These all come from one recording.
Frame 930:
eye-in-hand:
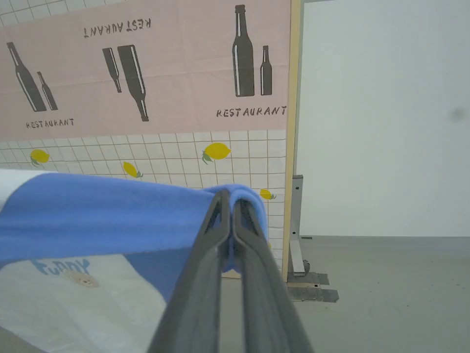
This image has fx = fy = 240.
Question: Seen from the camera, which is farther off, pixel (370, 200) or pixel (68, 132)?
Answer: Pixel (370, 200)

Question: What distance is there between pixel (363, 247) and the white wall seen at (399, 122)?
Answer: Roughly 53.4 cm

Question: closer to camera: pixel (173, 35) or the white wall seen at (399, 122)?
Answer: Pixel (173, 35)

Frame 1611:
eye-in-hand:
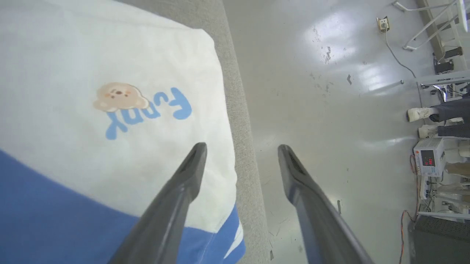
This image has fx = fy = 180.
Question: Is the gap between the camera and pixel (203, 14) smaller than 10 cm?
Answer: Nope

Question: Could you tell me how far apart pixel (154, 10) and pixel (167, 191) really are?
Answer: Roughly 16.2 cm

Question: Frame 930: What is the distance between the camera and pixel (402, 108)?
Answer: Roughly 73.3 cm

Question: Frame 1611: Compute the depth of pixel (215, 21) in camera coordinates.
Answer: Roughly 20.3 cm

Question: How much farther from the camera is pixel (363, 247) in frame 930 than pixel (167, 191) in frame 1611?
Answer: 95.4 cm

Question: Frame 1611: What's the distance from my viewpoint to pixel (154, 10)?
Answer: Roughly 15.6 cm

